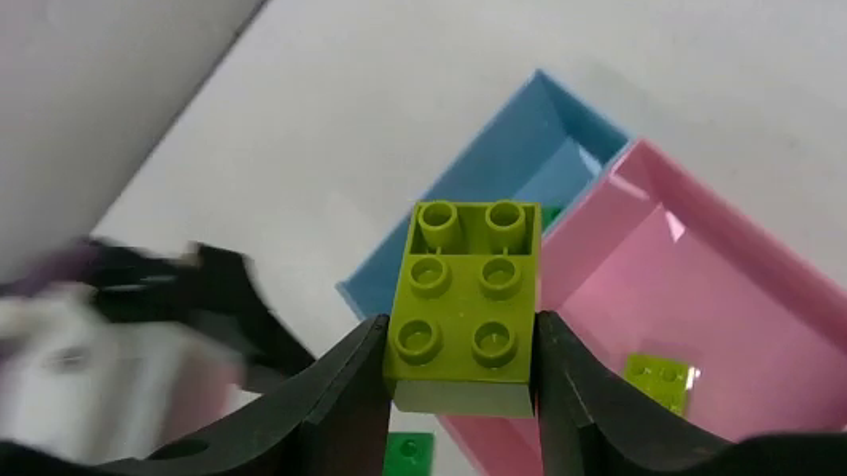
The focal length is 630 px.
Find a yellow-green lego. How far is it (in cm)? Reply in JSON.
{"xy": [460, 304], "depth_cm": 13.5}
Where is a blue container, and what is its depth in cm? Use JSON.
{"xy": [500, 161], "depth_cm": 36.4}
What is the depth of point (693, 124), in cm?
36.4
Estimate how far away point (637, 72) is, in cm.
38.9
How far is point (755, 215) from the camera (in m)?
0.334
